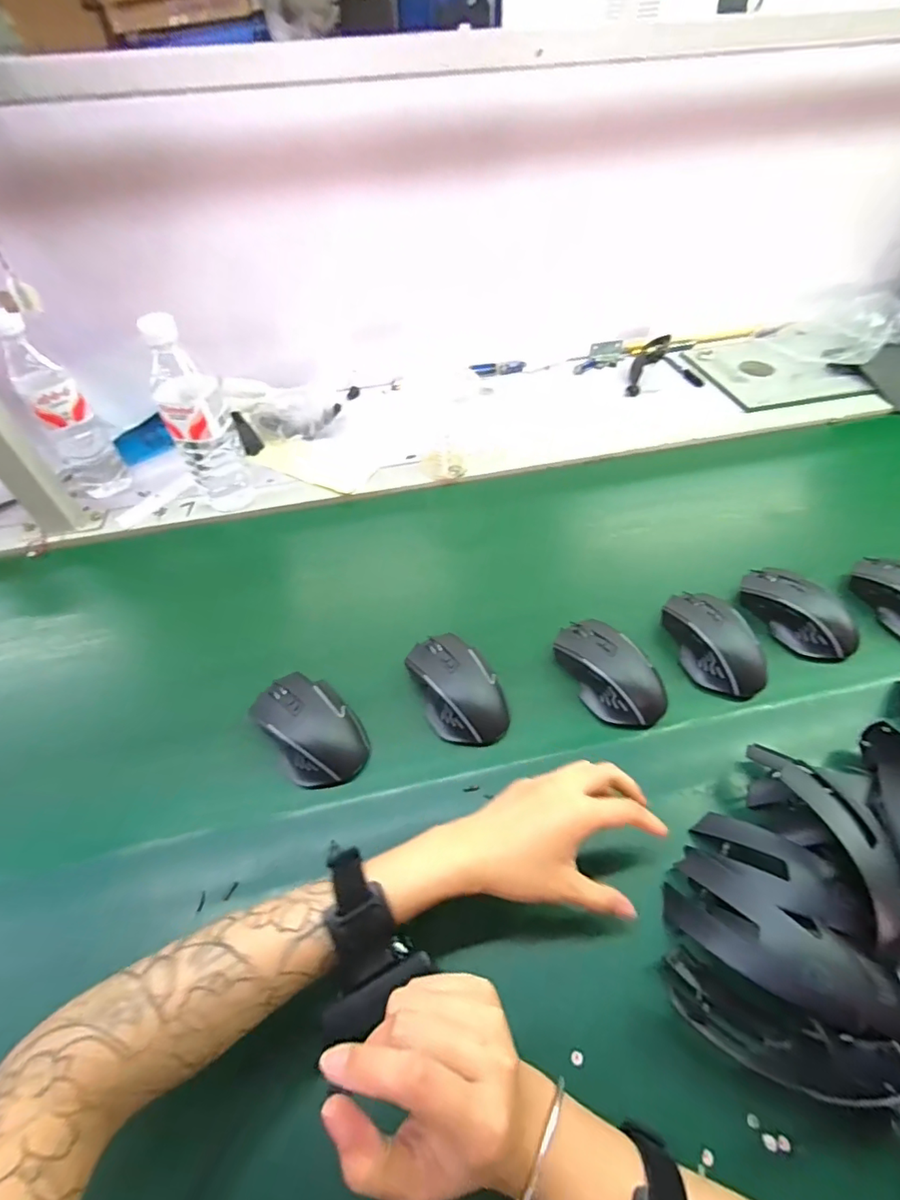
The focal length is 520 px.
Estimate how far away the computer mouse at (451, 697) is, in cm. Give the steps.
Edge pixels: (434, 636), (484, 747)
True span ~ 11.3 cm
Apparent span = sqrt((484 - 434)**2 + (747 - 636)**2) = 122 px
Distance = focal length * true span / apparent span = 520 * 11.3 / 122 = 48.2 cm
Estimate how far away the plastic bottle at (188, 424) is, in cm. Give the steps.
Edge pixels: (149, 313), (237, 509)
True span ~ 25.3 cm
Apparent span = sqrt((237 - 149)**2 + (509 - 313)**2) = 215 px
Distance = focal length * true span / apparent span = 520 * 25.3 / 215 = 61.2 cm
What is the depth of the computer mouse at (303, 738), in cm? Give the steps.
Edge pixels: (278, 680), (348, 782)
True span ~ 11.1 cm
Apparent span = sqrt((348 - 278)**2 + (782 - 680)**2) = 124 px
Distance = focal length * true span / apparent span = 520 * 11.1 / 124 = 46.5 cm
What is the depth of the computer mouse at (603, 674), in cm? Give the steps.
Edge pixels: (573, 623), (649, 728)
True span ~ 12.2 cm
Apparent span = sqrt((649 - 573)**2 + (728 - 623)**2) = 130 px
Distance = focal length * true span / apparent span = 520 * 12.2 / 130 = 48.8 cm
